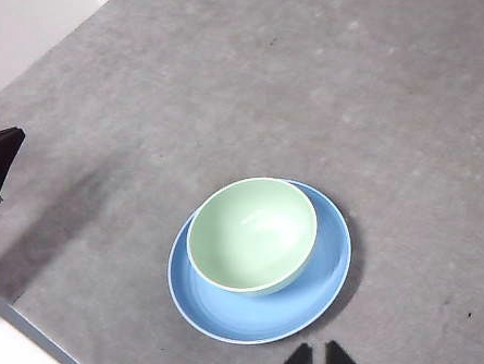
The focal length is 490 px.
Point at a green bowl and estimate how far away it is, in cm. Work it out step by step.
Position in the image: (250, 237)
Edges: (187, 235), (315, 235)
Size in pixels = 315 − 187 = 128 px
Physical size ≈ 13.3 cm
Depth = focal length × physical size / size in pixels = 490 × 13.3 / 128 = 50.9 cm
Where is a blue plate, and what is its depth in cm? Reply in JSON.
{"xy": [228, 316], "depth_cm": 50.9}
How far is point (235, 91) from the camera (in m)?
0.678
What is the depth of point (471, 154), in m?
0.569
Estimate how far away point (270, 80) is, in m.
0.679
